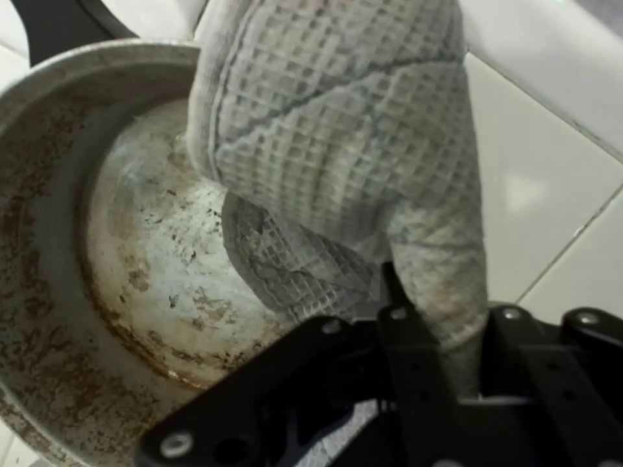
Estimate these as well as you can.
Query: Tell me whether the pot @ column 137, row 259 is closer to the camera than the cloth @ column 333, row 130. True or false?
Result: False
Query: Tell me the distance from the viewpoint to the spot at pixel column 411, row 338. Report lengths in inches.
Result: 4.3
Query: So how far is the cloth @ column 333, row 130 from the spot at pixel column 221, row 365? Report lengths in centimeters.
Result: 14.8
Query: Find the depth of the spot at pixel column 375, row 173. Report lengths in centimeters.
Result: 11.1
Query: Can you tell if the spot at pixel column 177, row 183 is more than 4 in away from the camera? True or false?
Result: True
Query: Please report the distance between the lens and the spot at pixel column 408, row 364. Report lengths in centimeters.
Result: 9.7
